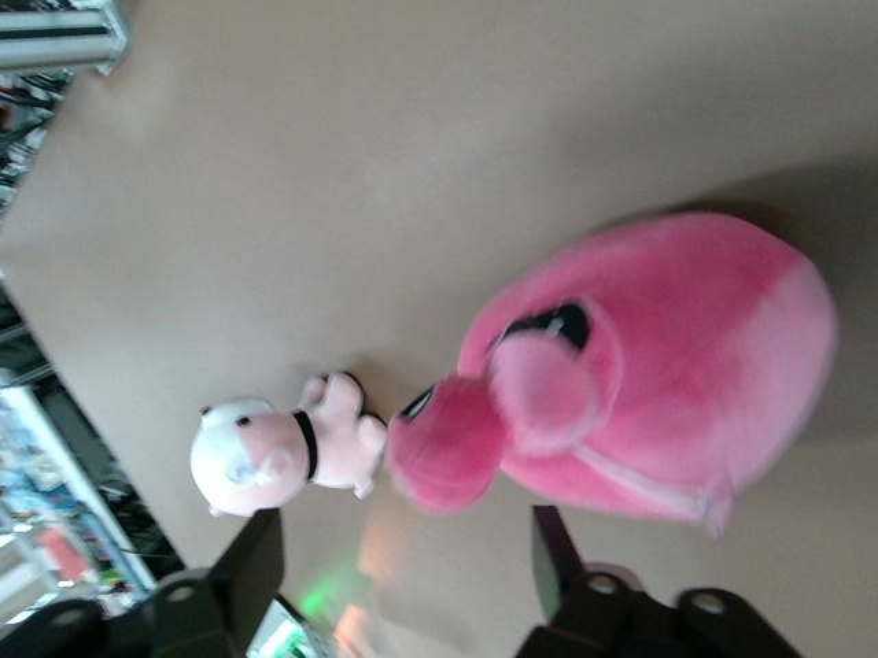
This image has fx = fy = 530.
Work out where to send the fingers, relative to themselves, to reach the toy @ (x=660, y=369). Use cm.
Right: 9.2 centimeters, up: 4.1 centimeters and forward: 3.7 centimeters.
